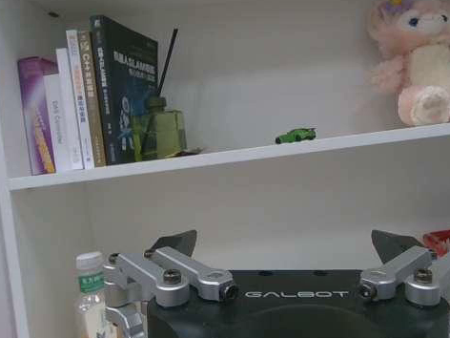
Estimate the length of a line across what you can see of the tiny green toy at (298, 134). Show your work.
Physical span: about 7.7 cm
Edge pixels: (275, 138), (315, 132)
Span in the image = sqrt((315 - 275)^2 + (138 - 132)^2) = 40 px
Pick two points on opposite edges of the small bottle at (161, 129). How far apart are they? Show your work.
Physical span: about 6.8 cm
Edge pixels: (147, 128), (184, 131)
Span in the image = sqrt((184 - 147)^2 + (131 - 128)^2) = 37 px
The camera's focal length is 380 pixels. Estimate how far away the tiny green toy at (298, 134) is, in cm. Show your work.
Distance from the camera = focal length * physical span / span in the image = 380 * 7.7 / 40 = 73.2 cm
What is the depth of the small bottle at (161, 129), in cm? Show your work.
Distance from the camera = focal length * physical span / span in the image = 380 * 6.8 / 37 = 69.8 cm
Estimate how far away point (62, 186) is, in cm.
74.1
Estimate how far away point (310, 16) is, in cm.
81.5
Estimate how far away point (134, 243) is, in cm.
83.1
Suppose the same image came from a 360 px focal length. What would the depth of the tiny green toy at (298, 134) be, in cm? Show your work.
Distance from the camera = focal length * physical span / span in the image = 360 * 7.7 / 40 = 69.3 cm
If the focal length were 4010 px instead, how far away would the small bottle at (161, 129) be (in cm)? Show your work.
Distance from the camera = focal length * physical span / span in the image = 4010 * 6.8 / 37 = 737.0 cm
